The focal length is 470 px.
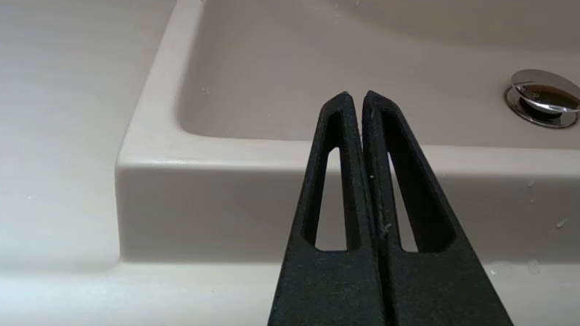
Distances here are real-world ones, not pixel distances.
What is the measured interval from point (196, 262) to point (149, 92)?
7.2cm

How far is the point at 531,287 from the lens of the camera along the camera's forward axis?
196 mm

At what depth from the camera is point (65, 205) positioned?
0.227 m

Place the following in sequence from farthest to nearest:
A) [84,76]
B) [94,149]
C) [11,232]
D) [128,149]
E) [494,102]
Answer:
[494,102] → [84,76] → [94,149] → [11,232] → [128,149]

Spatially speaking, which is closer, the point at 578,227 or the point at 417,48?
the point at 578,227

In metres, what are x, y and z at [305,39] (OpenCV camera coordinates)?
(0.014, -0.109, 0.408)

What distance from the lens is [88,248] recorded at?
0.211 m

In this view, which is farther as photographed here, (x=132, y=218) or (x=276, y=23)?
(x=276, y=23)

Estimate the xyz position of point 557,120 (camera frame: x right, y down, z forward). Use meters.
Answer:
(0.236, -0.038, 0.400)

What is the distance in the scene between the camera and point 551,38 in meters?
0.472

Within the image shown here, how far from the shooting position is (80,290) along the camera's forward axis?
0.632 ft

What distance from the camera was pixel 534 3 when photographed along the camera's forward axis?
46.0cm

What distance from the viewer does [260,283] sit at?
0.641ft

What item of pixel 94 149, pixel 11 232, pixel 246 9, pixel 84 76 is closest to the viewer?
pixel 11 232

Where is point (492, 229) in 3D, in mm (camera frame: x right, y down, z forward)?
(82, 27, 188)

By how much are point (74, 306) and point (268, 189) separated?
8.8cm

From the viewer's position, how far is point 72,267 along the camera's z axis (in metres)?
0.204

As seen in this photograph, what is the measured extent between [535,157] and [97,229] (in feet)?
0.613

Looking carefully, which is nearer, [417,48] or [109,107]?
[109,107]

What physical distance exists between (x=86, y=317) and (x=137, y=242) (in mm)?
32

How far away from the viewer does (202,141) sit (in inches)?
6.90

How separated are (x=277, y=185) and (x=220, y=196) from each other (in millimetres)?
22

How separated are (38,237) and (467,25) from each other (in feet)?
1.391
